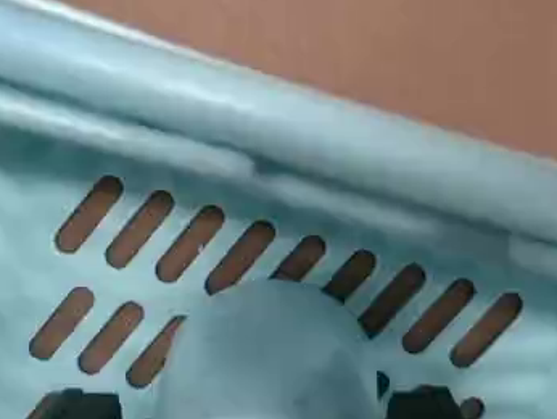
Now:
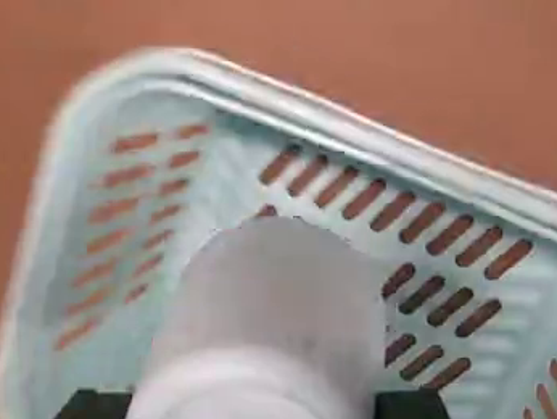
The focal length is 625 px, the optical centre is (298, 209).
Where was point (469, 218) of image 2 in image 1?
[418, 272]
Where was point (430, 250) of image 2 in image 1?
[365, 328]
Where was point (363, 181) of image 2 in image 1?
[234, 227]
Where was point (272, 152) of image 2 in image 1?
[74, 193]
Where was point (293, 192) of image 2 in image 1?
[117, 261]
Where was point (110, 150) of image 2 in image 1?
out of view
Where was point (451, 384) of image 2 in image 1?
out of view
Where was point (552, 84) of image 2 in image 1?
[526, 36]
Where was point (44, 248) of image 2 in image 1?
out of view
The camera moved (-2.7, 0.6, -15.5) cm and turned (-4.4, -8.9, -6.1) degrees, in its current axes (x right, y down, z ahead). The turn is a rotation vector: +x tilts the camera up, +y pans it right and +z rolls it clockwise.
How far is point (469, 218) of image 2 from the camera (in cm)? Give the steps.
Match in image 1: (418, 272)
Lens distortion: small
With the camera's turn undone = (418, 272) rotated by (4.4, 8.9, 6.1) degrees = (516, 244)
Disparity in x = 516 - 469 = 47 px
Pixels from centre = 516 - 298 = 218 px
Depth = (focal length * move right - pixels from centre * move ahead) / disparity = (625 * (-2.7) - 218 * (-15.5)) / 47 = (-1687.5 - (-3379)) / 47 = 1691.5 / 47 = 36.0 cm
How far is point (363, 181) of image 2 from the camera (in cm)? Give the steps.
Match in image 1: (234, 227)
Lens distortion: small
With the camera's turn undone = (234, 227) rotated by (4.4, 8.9, 6.1) degrees = (332, 177)
Disparity in x = 332 - 363 = -31 px
Pixels from centre = 332 - 298 = 34 px
Depth = (focal length * move right - pixels from centre * move ahead) / disparity = (625 * (-2.7) - 34 * (-15.5)) / (-31) = (-1687.5 - (-527)) / (-31) = -1160.5 / (-31) = 37.4 cm
